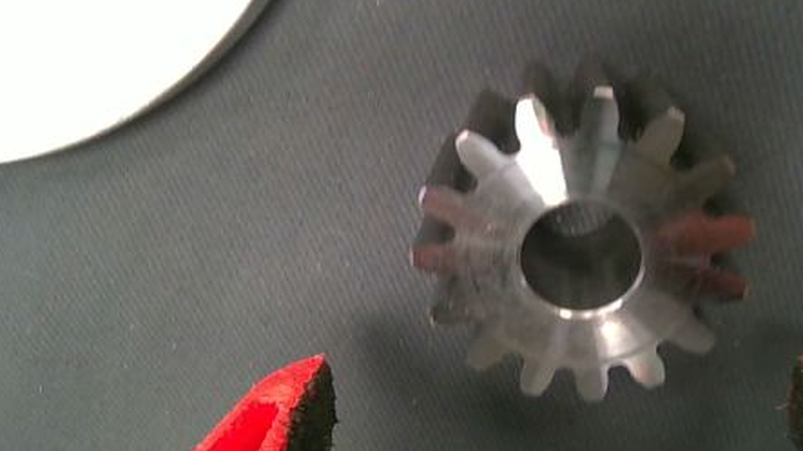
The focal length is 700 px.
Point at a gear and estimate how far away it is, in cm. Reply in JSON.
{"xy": [579, 245], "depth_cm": 10.4}
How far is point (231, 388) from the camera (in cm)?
12.4
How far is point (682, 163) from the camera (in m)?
0.100
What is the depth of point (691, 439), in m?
0.122
